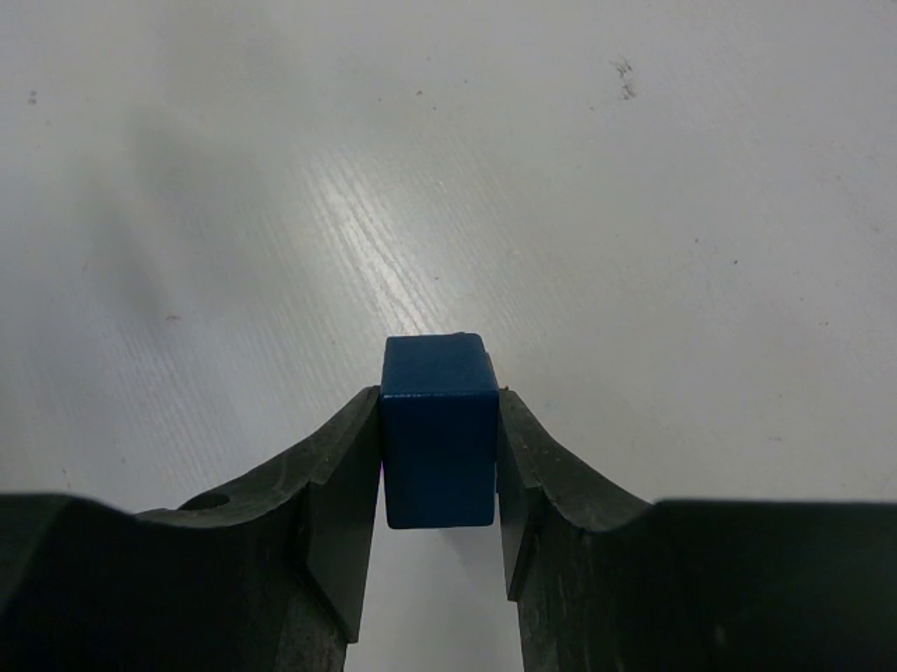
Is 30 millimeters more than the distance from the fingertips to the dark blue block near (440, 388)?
yes
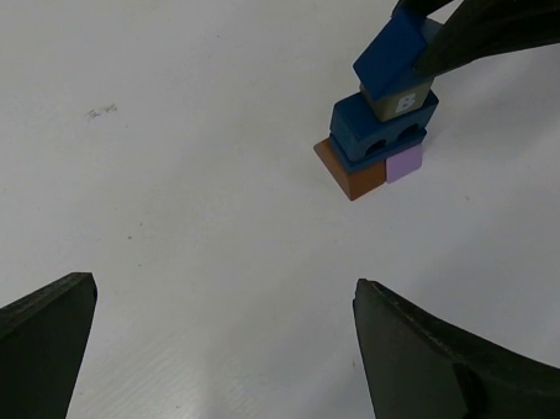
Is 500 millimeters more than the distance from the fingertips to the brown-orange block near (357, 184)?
yes
